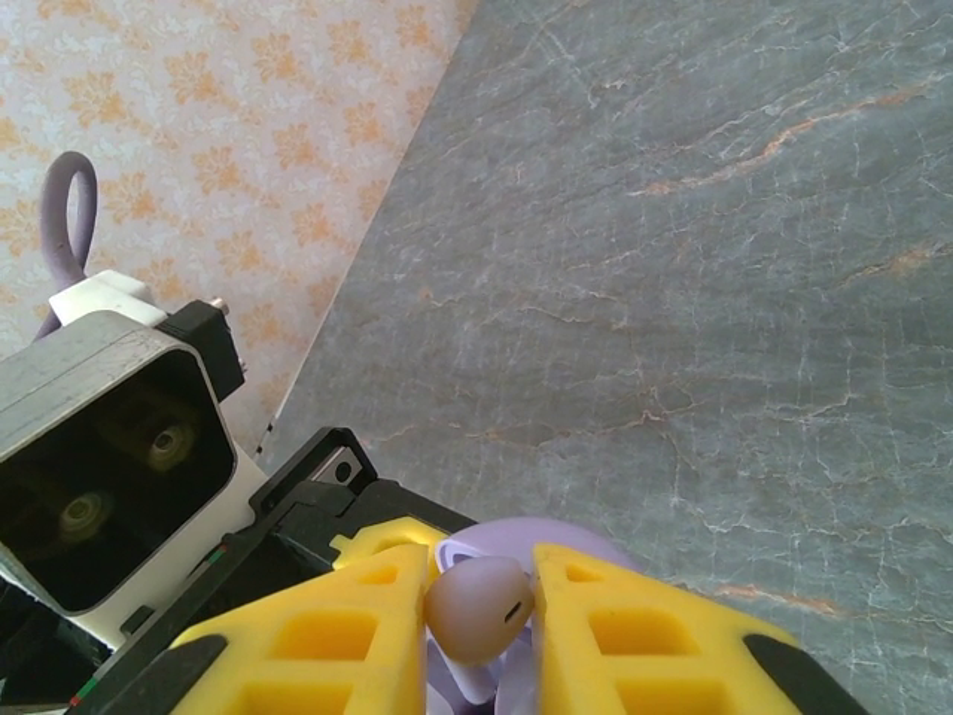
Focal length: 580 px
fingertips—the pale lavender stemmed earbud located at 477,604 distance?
approx 0.9 cm

